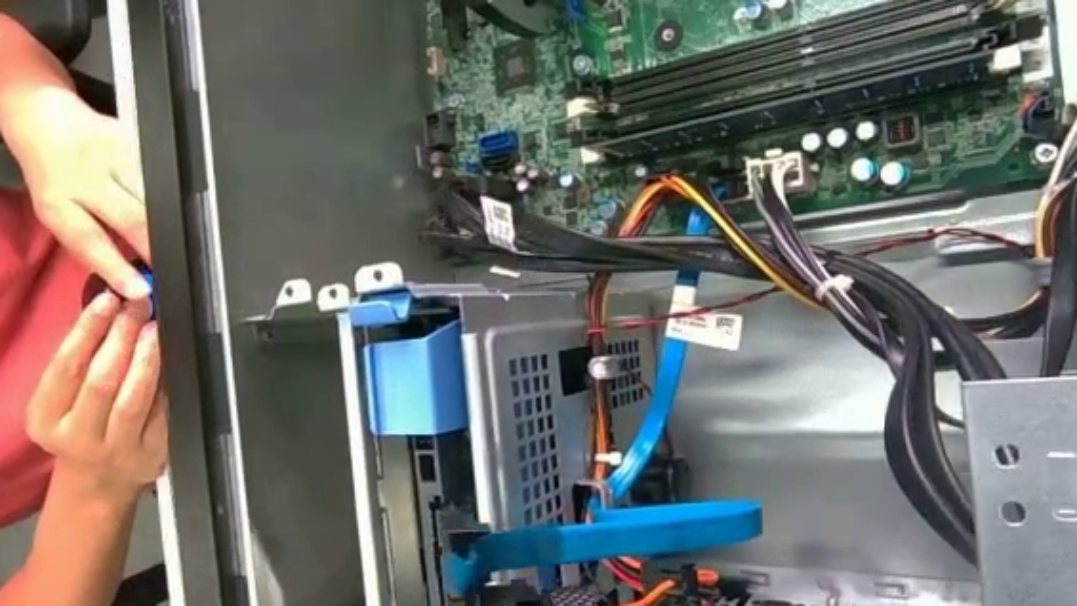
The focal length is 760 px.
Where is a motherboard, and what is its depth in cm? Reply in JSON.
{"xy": [713, 23], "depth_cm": 29.7}
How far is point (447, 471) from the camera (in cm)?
21.1
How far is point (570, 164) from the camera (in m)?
0.333
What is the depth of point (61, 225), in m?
0.479
